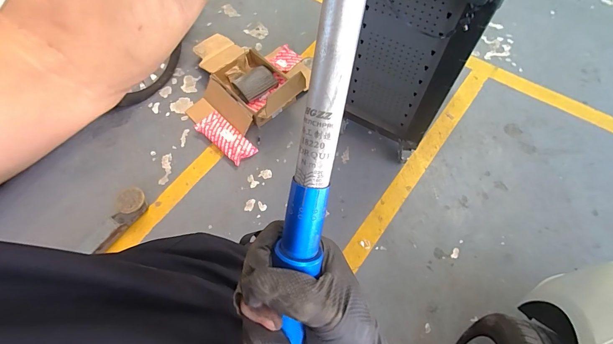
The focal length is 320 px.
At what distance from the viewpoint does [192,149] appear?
1.672 m

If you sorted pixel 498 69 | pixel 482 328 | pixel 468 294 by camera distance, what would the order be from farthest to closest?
pixel 498 69 > pixel 468 294 > pixel 482 328

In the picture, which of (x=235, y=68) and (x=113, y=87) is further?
(x=235, y=68)

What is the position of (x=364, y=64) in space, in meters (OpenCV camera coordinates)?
(0.233, -0.431, 1.274)

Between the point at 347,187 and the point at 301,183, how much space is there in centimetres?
139.1

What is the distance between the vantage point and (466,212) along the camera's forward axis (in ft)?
4.814

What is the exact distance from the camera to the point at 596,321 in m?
0.849

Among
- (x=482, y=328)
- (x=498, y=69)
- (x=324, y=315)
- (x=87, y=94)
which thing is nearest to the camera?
(x=324, y=315)

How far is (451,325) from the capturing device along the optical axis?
1.287m

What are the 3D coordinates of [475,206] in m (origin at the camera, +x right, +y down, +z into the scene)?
(0.787, 0.163, 1.477)

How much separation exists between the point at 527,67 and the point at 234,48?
1701mm

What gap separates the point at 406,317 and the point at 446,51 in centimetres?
102.5

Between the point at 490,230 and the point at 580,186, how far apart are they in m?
0.516

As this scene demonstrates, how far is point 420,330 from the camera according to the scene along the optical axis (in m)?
1.288

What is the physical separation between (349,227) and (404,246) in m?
0.257

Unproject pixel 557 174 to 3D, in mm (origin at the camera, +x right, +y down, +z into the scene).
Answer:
(1220, 13, 1542)

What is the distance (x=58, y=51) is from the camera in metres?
0.211

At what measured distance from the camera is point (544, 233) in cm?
140.5

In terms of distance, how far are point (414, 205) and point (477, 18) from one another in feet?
2.871

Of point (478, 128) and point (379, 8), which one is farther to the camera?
point (478, 128)

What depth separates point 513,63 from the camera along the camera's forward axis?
182.2 centimetres

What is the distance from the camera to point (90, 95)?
239mm

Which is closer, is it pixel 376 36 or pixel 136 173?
pixel 376 36
